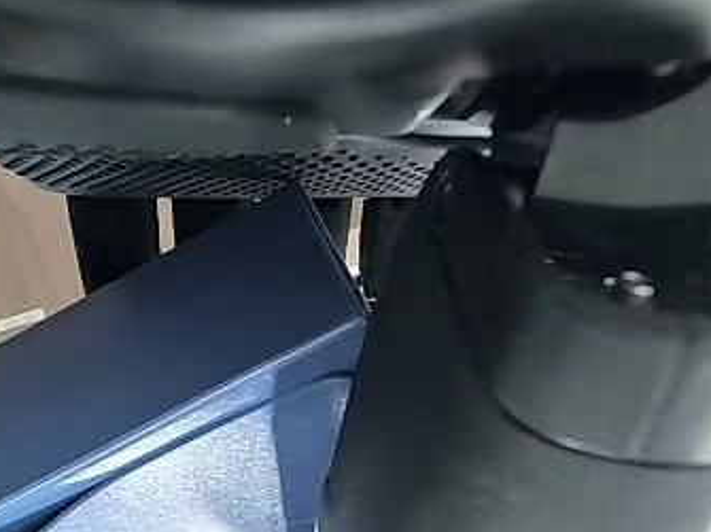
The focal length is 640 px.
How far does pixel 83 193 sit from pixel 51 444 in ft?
0.13

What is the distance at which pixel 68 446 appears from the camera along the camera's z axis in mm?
95

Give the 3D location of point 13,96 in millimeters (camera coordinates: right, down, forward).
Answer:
(-31, -16, 57)

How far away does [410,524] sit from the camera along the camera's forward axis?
64mm

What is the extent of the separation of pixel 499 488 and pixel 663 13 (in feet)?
0.13

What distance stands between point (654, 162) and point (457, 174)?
0.02 meters

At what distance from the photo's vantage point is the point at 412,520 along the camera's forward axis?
0.209 feet

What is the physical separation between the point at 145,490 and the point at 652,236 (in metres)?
0.08

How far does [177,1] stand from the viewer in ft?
0.17

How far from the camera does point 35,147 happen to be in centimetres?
6.6

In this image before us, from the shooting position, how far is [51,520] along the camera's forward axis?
9.5 cm

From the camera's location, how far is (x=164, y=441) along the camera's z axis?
3.60 inches

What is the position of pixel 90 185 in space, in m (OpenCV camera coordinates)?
(-0.039, -0.012, 0.093)

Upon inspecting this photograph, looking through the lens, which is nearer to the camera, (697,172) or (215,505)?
(697,172)

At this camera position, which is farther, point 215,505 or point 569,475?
point 215,505

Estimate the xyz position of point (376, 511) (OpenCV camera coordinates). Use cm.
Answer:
(0.2, 2.6, 6.9)

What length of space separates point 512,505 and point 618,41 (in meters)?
0.04

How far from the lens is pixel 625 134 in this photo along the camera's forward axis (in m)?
0.06

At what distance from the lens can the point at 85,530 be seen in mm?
96
